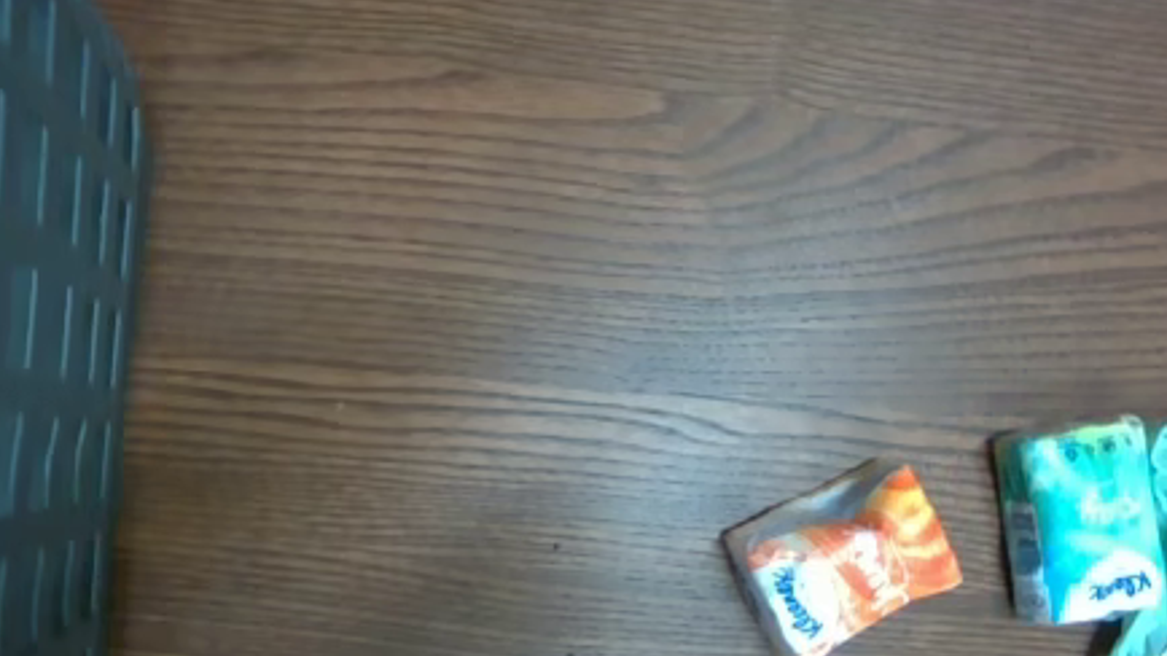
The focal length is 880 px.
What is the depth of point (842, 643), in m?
0.350
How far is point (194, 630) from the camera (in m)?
0.326
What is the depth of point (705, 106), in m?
0.353
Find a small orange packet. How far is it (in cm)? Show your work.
Location: (845, 552)
Edge pixels: (750, 607), (933, 515)
Apparent span = sqrt((933 - 750)^2 + (607 - 515)^2) = 205 px
Real span: about 7.6 cm
Distance = focal length * real span / apparent span = 880 * 7.6 / 205 = 32.6 cm
